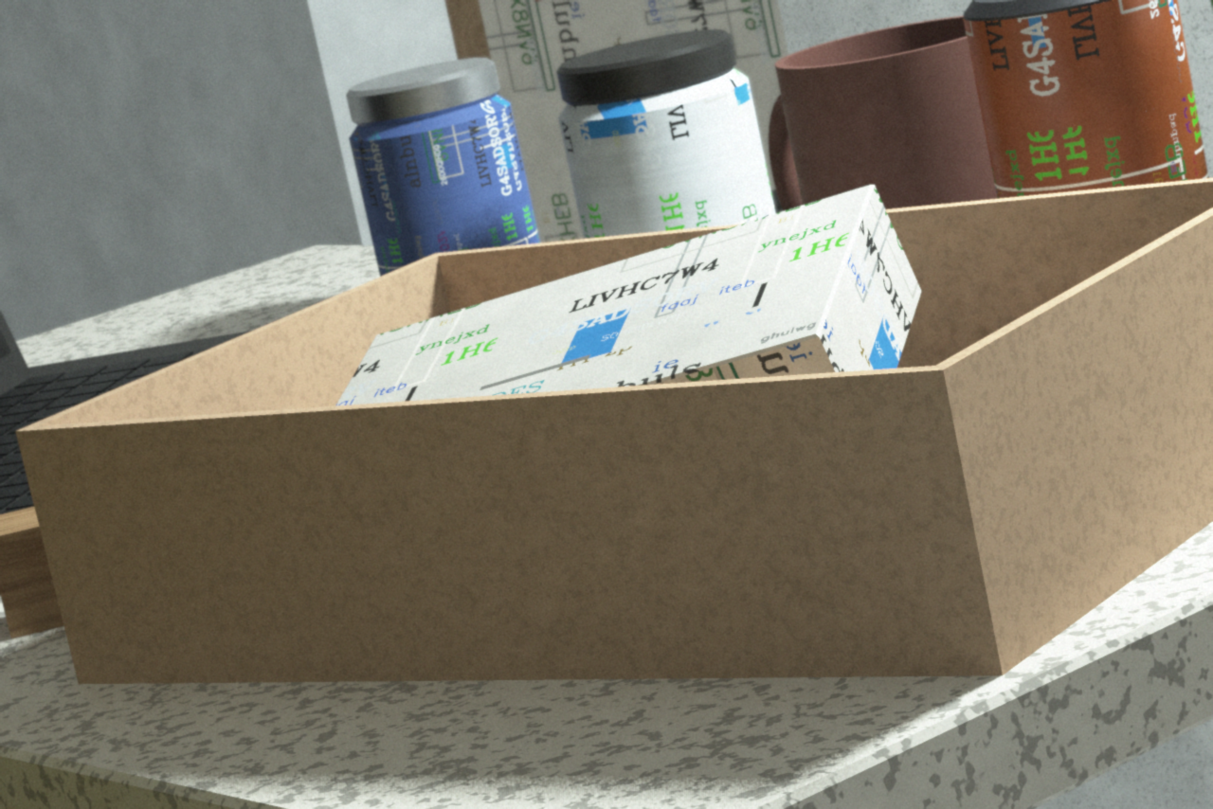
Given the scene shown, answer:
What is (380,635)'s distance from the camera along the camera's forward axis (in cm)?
96.1

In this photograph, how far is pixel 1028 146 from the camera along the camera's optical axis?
111.9 cm

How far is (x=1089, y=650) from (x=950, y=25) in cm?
46.8

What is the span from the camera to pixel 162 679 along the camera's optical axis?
101.1cm

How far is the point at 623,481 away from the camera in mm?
902

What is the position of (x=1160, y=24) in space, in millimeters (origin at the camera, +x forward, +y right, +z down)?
(1113, 170, -116)

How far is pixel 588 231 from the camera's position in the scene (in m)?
1.419

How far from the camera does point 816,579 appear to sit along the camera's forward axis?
2.878ft

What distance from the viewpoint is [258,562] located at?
97.8 cm

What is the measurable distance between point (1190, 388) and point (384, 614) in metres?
0.219

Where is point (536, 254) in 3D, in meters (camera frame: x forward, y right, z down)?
(1.145, -0.022, -0.047)

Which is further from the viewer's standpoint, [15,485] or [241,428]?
[15,485]

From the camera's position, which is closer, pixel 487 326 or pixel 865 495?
pixel 865 495

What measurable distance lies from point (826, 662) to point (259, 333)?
27.7 cm

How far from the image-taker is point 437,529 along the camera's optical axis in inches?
37.00

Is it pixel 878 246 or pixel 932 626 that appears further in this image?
pixel 878 246

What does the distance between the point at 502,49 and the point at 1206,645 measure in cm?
419.1
